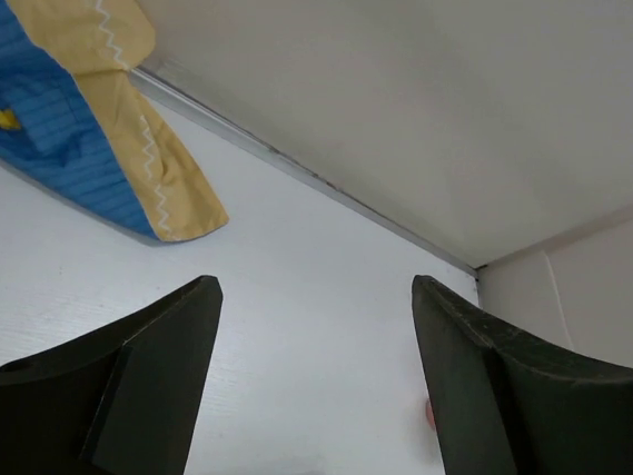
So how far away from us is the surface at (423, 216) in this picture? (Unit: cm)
That's 82.0 cm.
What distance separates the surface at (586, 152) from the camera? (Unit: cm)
About 65.6 cm.
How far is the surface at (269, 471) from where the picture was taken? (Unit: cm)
I'd estimate 45.2 cm.
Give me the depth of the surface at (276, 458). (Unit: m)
Somewhere near 0.463 m.
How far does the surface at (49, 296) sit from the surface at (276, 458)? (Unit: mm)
The distance is about 276 mm.
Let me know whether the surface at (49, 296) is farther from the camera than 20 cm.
yes
